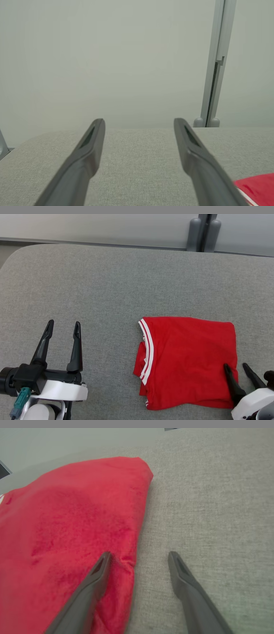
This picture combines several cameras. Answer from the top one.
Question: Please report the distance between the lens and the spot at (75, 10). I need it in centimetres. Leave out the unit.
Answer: 66.1

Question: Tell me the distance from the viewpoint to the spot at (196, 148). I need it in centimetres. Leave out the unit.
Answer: 8.0

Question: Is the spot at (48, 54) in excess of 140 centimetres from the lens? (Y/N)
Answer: N

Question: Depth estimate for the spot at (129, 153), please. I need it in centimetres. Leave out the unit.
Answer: 35.0

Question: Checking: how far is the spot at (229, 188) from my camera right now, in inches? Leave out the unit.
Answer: 2.3

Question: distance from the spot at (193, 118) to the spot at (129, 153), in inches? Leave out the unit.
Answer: 20.3

